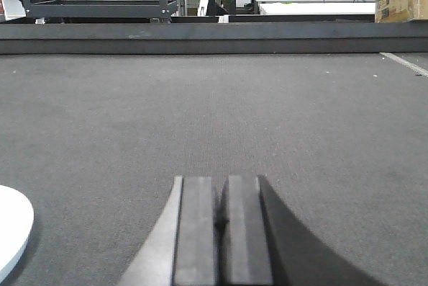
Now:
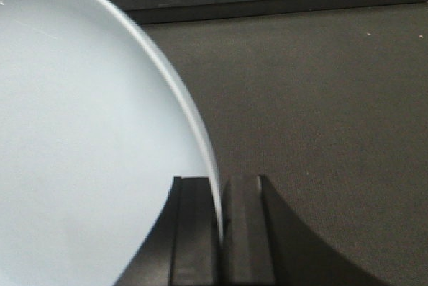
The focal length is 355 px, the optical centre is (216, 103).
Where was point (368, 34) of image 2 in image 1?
[327, 72]
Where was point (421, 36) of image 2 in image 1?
[375, 75]
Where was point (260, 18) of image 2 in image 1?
[227, 55]
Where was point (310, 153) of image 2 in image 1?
[269, 159]
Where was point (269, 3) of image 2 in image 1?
[236, 41]
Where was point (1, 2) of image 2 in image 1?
out of view
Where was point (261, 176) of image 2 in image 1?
on the gripper
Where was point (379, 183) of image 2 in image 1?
[337, 183]
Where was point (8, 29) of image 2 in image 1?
out of view
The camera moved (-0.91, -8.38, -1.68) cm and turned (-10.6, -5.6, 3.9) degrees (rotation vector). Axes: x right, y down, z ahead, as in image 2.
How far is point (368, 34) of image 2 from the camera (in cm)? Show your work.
In image 1: (327, 72)
Lens distortion: small
Corrected for the turn = (327, 72) rotated by (10.6, 5.6, -3.9) degrees = (367, -8)
Shift in y = -8 - 34 = -42 px
Pixels from centre = -8 - 103 = -111 px
Depth = (focal length × move down - pixels from centre × move ahead) / shift = (355 × (-8.38) - (-111) × (-1.68)) / (-42) = (-2974.9 - 186.48) / (-42) = -3161.38 / (-42) = 75.3 cm
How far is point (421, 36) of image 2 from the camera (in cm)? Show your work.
In image 1: (375, 75)
Lens distortion: small
Corrected for the turn = (375, 75) rotated by (10.6, 5.6, -3.9) degrees = (421, -9)
Shift in y = -9 - 36 = -45 px
Pixels from centre = -9 - 103 = -112 px
Depth = (focal length × move down - pixels from centre × move ahead) / shift = (355 × (-8.38) - (-112) × (-1.68)) / (-45) = (-2974.9 - 188.16) / (-45) = -3163.06 / (-45) = 70.3 cm
